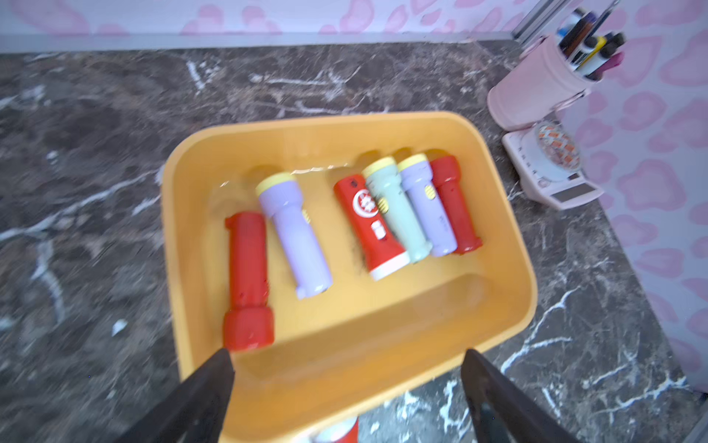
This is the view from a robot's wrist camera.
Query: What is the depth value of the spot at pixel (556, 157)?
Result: 0.387 metres
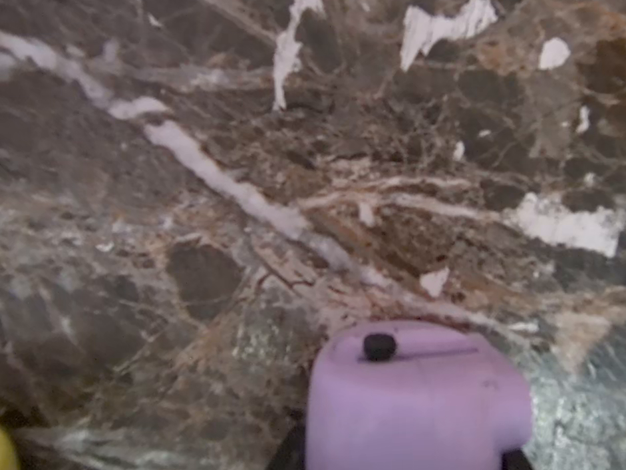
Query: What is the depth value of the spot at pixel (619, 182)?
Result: 0.084 metres
